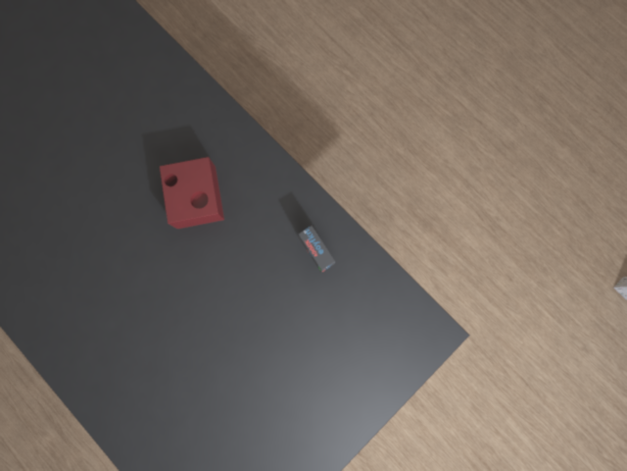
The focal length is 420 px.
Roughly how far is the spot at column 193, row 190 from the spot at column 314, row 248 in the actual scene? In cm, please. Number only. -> 27
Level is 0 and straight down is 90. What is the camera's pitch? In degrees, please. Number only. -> 81
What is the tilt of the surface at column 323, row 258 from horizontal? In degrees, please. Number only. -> 0
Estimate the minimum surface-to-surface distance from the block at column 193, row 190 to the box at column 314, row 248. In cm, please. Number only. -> 16
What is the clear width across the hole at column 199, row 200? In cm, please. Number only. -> 4
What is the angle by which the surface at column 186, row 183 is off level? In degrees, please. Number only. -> 0
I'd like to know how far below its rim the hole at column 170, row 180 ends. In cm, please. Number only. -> 3
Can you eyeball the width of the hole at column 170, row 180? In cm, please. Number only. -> 3
